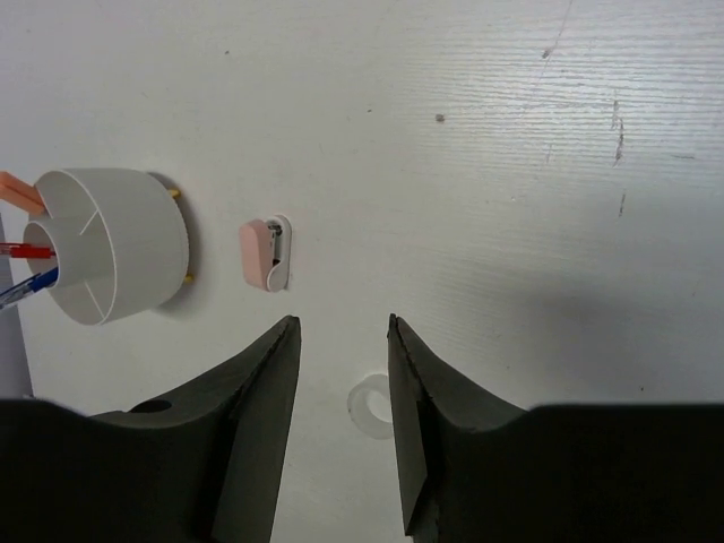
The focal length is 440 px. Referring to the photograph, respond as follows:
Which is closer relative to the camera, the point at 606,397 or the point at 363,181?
the point at 606,397

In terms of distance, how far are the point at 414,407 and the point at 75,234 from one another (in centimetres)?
40.8

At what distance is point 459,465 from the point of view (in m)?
0.049

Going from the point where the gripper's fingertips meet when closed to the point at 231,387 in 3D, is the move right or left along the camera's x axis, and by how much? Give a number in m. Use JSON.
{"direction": "left", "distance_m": 0.019}

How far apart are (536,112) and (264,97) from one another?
0.728 ft

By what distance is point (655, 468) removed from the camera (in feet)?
0.102

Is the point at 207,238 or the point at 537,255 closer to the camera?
the point at 537,255

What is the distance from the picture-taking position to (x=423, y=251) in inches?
13.00

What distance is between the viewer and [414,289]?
0.341 meters

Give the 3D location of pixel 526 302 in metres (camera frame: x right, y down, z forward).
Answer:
(0.111, 0.017, 0.300)

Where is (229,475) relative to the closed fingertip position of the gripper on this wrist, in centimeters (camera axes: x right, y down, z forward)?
(-1.5, 1.5, -7.8)

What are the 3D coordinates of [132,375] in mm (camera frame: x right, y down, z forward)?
(-305, 129, 584)

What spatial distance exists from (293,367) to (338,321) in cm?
24.8

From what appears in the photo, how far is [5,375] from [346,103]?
2.623 ft

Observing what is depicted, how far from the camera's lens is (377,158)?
13.08 inches

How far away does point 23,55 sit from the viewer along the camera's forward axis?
548 millimetres

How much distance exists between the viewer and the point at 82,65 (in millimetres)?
491

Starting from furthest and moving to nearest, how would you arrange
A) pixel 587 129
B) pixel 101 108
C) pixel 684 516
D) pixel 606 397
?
1. pixel 101 108
2. pixel 606 397
3. pixel 587 129
4. pixel 684 516

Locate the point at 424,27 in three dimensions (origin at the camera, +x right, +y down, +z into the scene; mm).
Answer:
(42, -167, 293)

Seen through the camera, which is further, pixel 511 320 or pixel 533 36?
pixel 511 320

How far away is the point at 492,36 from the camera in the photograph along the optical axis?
27.3 centimetres

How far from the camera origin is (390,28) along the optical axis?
0.305 m

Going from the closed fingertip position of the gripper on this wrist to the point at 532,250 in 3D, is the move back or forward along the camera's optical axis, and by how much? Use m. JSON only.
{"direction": "forward", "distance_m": 0.141}

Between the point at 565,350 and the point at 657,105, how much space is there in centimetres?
15.4

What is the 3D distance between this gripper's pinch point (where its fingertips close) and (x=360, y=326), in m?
0.227

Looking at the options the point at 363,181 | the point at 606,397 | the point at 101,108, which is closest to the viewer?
the point at 606,397

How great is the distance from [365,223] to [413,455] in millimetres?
281
